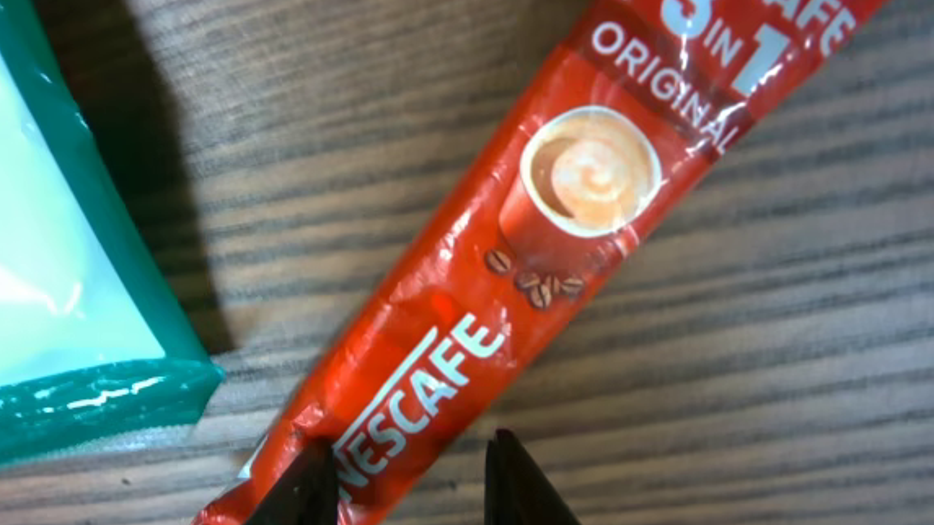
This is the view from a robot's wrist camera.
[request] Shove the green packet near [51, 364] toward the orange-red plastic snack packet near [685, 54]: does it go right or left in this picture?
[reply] Right.
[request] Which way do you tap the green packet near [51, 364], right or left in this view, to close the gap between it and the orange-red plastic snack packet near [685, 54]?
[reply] Right.
